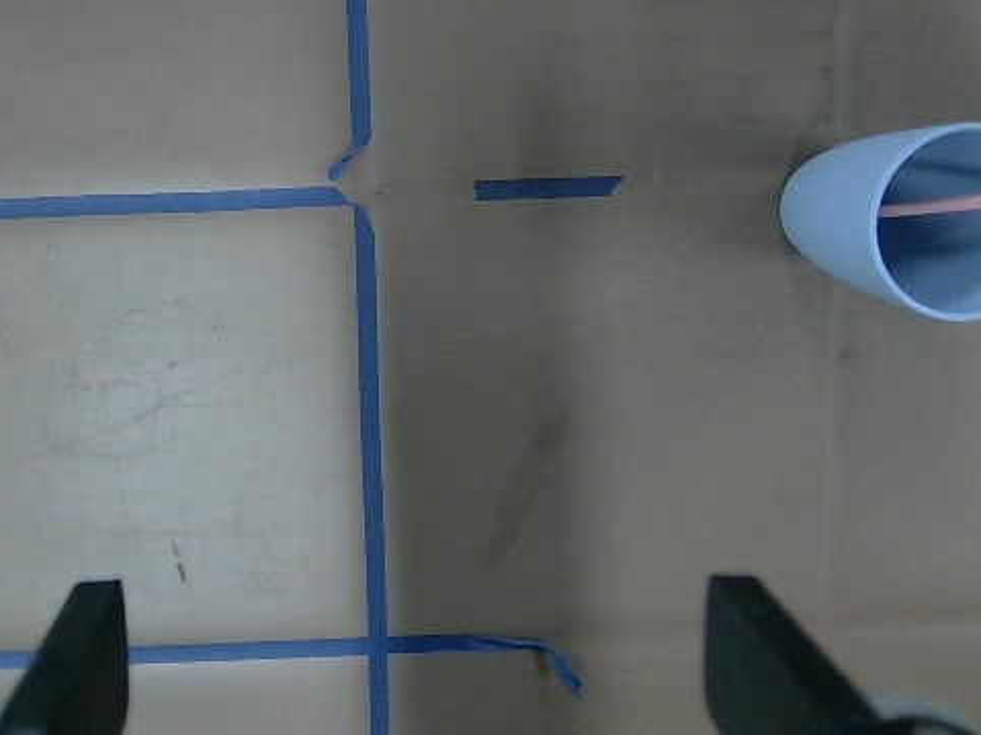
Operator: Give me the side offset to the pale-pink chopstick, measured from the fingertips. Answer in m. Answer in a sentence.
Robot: Centering the tool tip on the pale-pink chopstick calls for a sideways translation of 0.258 m right.
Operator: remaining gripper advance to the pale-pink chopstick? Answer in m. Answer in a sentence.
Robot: The gripper's remaining advance to be level with the pale-pink chopstick is 0.293 m.
